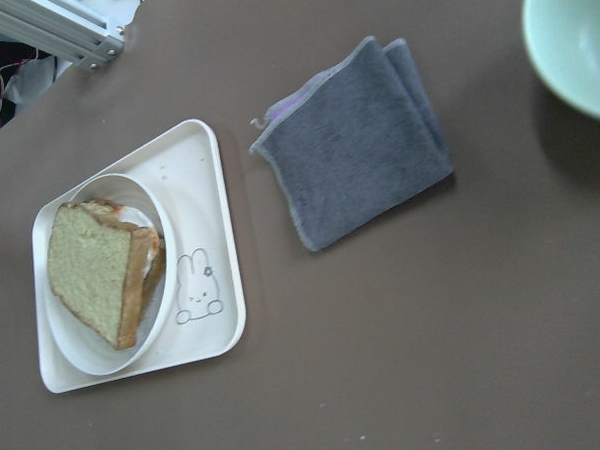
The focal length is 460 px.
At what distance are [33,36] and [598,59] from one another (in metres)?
0.51

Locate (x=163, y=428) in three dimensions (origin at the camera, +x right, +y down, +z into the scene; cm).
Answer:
(-12.9, 19.3, 43.9)

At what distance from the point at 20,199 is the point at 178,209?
12.18 inches

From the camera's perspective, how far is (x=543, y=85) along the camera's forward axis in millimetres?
288

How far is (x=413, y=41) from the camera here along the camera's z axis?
340mm

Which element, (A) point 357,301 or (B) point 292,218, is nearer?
(A) point 357,301

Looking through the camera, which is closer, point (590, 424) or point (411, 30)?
point (590, 424)

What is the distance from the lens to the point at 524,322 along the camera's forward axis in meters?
0.28

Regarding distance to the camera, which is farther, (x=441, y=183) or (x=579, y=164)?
(x=441, y=183)

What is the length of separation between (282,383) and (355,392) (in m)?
0.06

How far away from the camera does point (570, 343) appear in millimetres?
266

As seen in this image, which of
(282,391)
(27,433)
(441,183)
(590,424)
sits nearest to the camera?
(590,424)

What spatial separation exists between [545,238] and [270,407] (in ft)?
0.79

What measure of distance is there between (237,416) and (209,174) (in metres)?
0.22

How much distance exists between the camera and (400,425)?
316 millimetres

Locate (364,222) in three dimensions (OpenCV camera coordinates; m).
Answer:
(0.047, -0.002, 0.340)

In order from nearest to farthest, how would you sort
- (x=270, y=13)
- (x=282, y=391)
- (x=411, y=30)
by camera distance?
1. (x=411, y=30)
2. (x=282, y=391)
3. (x=270, y=13)

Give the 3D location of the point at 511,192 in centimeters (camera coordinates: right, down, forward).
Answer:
(13.3, -2.1, 29.2)

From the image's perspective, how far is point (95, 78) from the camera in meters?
0.56

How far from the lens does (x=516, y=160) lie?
0.960ft

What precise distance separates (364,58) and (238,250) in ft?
0.62

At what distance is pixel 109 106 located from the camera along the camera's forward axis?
1.763 ft

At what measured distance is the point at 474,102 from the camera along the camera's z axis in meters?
0.31
